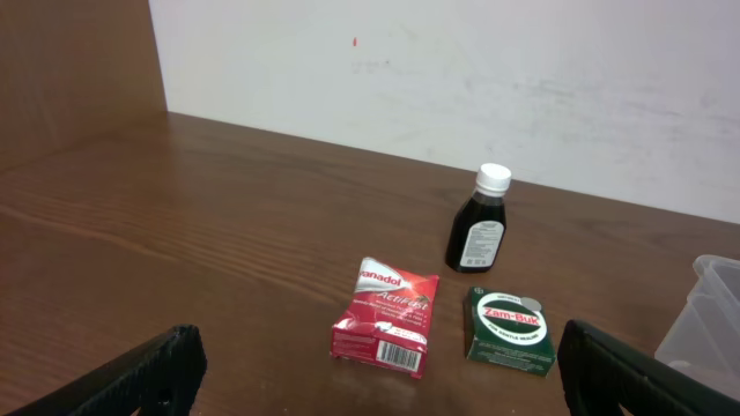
**To measure how far the white cap at [494, 175] is from the gripper, holding the tape's zero end at the gripper, which way would the tape run as seen from the camera, left or right?**
Right

**Turn the image a quarter turn counterclockwise. Which of the red Panadol packet at [382, 327] or the white cap at [494, 175] would then be further right?**
The red Panadol packet

**If this image were mirrored left-to-right, would the red Panadol packet at [382, 327] then be to the right or left of the white cap at [494, 175]?**
Right

